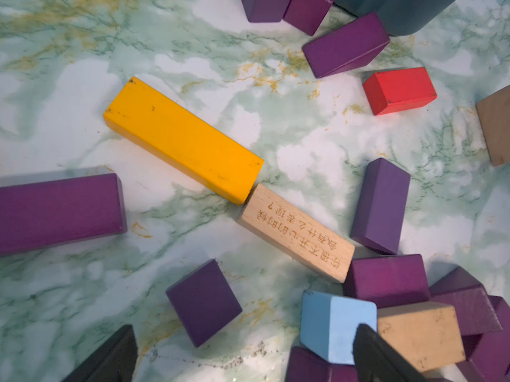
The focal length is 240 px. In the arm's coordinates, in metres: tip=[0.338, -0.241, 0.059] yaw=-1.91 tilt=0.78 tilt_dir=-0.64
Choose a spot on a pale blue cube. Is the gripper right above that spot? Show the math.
Pale blue cube: at (331, 326)
Going straight down, the gripper lands at: (222, 320)
Offset right in the image ≈ 0.054 m
Offset up in the image ≈ -0.002 m
Image right, in the arm's axes = (cos(yaw), sin(yaw)) = (cos(-1.91), sin(-1.91)) = (-0.333, -0.943)
Image up, in the arm's axes = (-sin(yaw), cos(yaw)) = (0.943, -0.333)
Move = offset right × image right + offset up × image up = 0.054 × (-0.333, -0.943) + (-0.002) × (0.943, -0.333) = (-0.020, -0.050) m
Target = tip + move = (0.338, -0.241) + (-0.020, -0.050) = (0.318, -0.291) m
Distance to move = √((-0.020)² + (-0.050)²) = 0.054 m
Lined up (within 0.02 m)? 0.054 ≥ 0.02, so no
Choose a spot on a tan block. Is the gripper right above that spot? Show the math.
Tan block: at (293, 231)
Going straight down, the gripper lands at: (222, 320)
Offset right in the image ≈ 0.043 m
Offset up in the image ≈ 0.045 m
Image right, in the arm's axes = (cos(yaw), sin(yaw)) = (cos(-1.91), sin(-1.91)) = (-0.333, -0.943)
Image up, in the arm's axes = (-sin(yaw), cos(yaw)) = (0.943, -0.333)
Move = offset right × image right + offset up × image up = 0.043 × (-0.333, -0.943) + 0.045 × (0.943, -0.333) = (0.028, -0.056) m
Target = tip + move = (0.338, -0.241) + (0.028, -0.056) = (0.366, -0.297) m
Distance to move = √(0.028² + (-0.056)²) = 0.063 m
Lined up (within 0.02 m)? 0.063 ≥ 0.02, so no
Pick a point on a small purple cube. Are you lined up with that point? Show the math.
Small purple cube: at (202, 302)
Going straight down, the gripper lands at: (222, 320)
Offset right in the image ≈ -0.010 m
Offset up in the image ≈ 0.008 m
Image right, in the arm's axes = (cos(yaw), sin(yaw)) = (cos(-1.91), sin(-1.91)) = (-0.333, -0.943)
Image up, in the arm's axes = (-sin(yaw), cos(yaw)) = (0.943, -0.333)
Move = offset right × image right + offset up × image up = -0.010 × (-0.333, -0.943) + 0.008 × (0.943, -0.333) = (0.011, 0.007) m
Target = tip + move = (0.338, -0.241) + (0.011, 0.007) = (0.349, -0.234) m
Distance to move = √(0.011² + 0.007²) = 0.013 m
Lined up (within 0.02 m)? 0.013 < 0.02, so yes
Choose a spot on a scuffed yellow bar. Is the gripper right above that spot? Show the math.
Scuffed yellow bar: at (183, 139)
Going straight down, the gripper lands at: (222, 320)
Offset right in the image ≈ -0.025 m
Offset up in the image ≈ 0.093 m
Image right, in the arm's axes = (cos(yaw), sin(yaw)) = (cos(-1.91), sin(-1.91)) = (-0.333, -0.943)
Image up, in the arm's axes = (-sin(yaw), cos(yaw)) = (0.943, -0.333)
Move = offset right × image right + offset up × image up = -0.025 × (-0.333, -0.943) + 0.093 × (0.943, -0.333) = (0.096, -0.007) m
Target = tip + move = (0.338, -0.241) + (0.096, -0.007) = (0.434, -0.248) m
Distance to move = √(0.096² + (-0.007)²) = 0.096 m
Lined up (within 0.02 m)? 0.096 ≥ 0.02, so no
